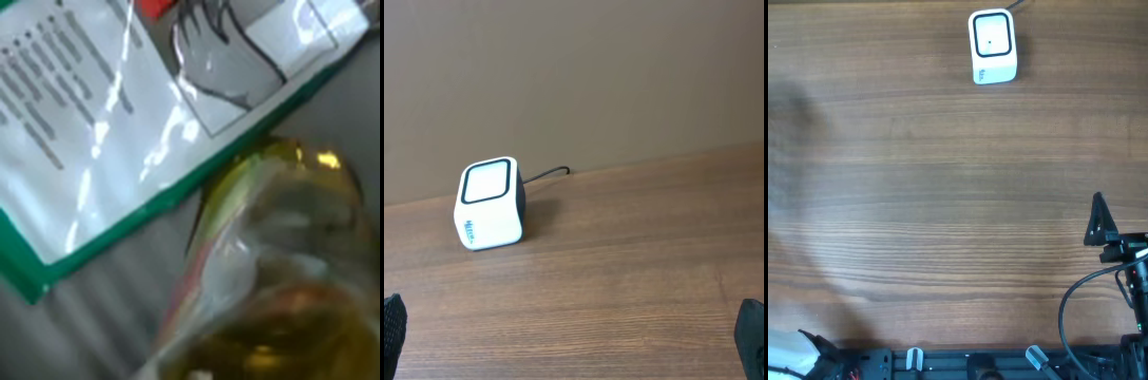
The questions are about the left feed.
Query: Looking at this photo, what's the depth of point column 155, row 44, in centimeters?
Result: About 16.9 centimeters.
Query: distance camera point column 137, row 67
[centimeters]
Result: About 17.1 centimeters.
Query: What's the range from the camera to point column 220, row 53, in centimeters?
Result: About 16.7 centimeters.
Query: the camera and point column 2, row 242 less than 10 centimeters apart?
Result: No.
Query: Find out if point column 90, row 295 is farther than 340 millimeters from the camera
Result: No.
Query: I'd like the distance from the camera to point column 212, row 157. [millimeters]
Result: About 174 millimeters.
